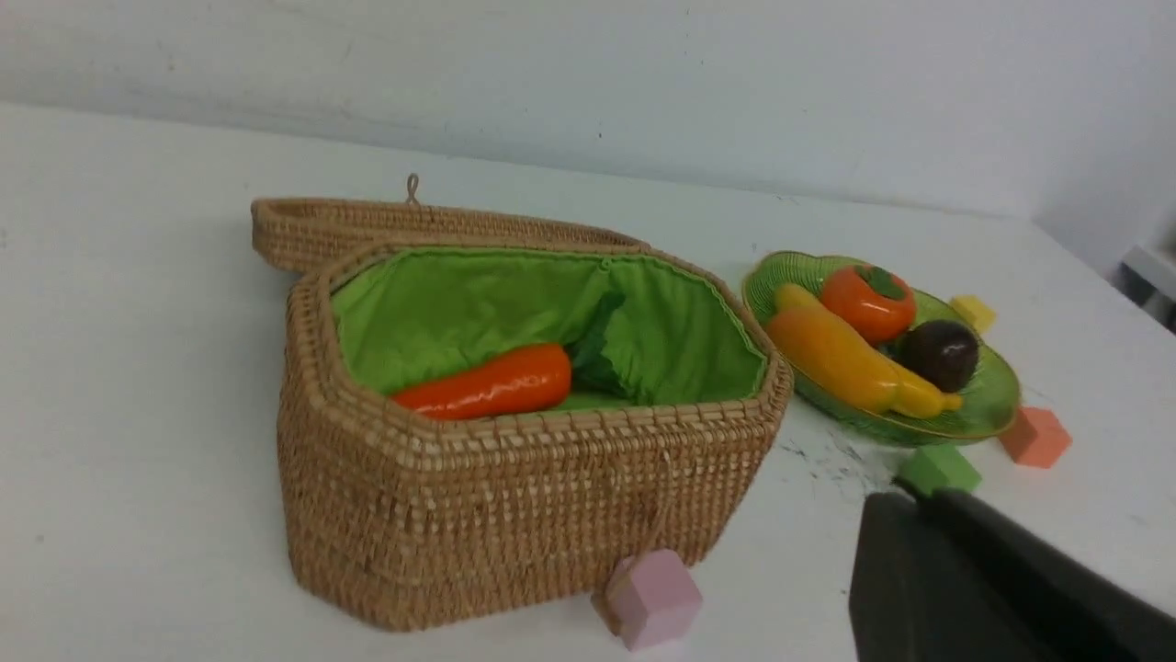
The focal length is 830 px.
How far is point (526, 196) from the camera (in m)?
0.844
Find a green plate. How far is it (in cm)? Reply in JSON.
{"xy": [986, 416], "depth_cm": 70.3}
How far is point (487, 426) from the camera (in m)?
0.374
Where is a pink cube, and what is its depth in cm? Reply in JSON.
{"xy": [655, 603], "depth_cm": 43.7}
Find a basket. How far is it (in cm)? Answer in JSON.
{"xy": [463, 520], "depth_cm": 38.6}
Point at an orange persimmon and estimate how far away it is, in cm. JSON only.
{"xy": [867, 295], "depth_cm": 72.9}
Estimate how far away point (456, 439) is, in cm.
36.8
